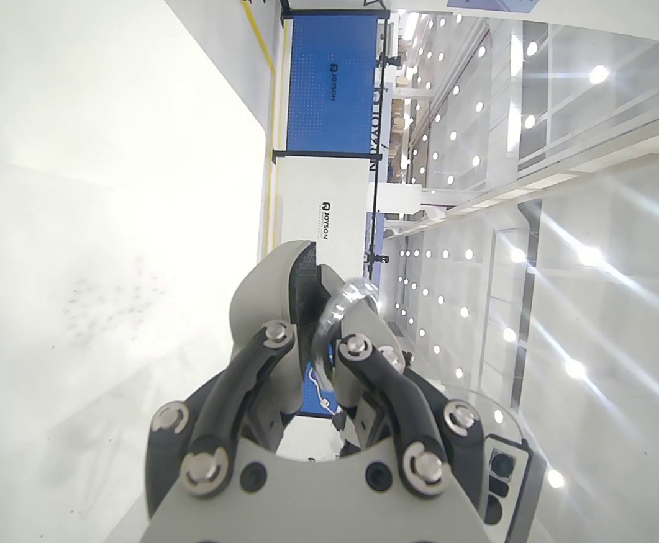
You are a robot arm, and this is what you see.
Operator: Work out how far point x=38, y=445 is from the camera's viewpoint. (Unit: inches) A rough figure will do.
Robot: 9
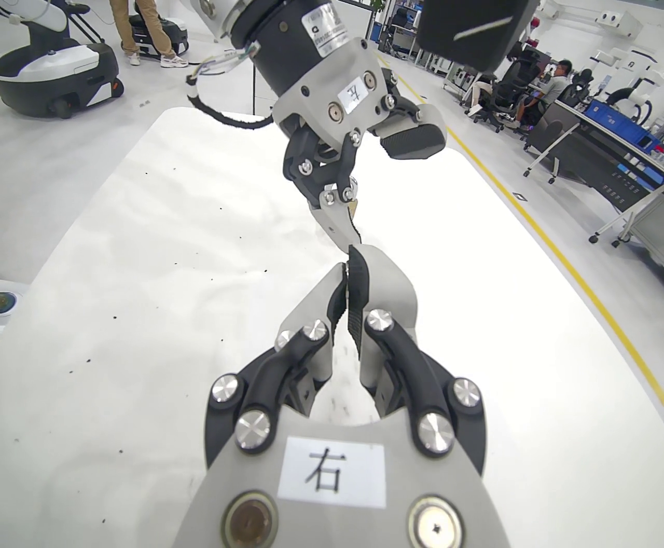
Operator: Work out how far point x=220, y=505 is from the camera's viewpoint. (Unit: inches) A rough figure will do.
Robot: 2
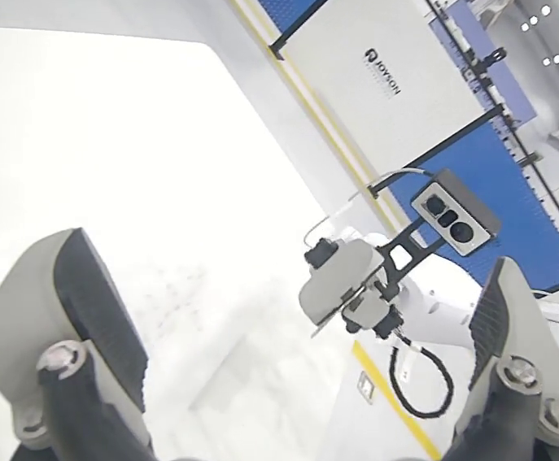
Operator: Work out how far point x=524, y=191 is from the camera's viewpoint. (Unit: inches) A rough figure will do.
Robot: 123
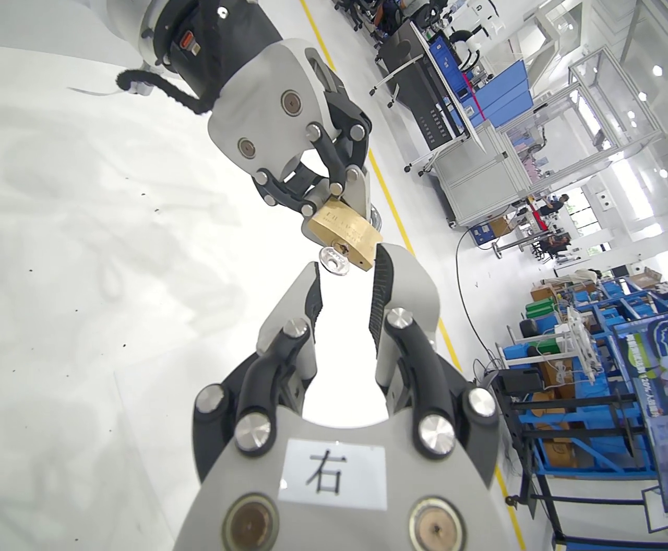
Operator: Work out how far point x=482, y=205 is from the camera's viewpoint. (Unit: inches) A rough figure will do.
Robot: 107
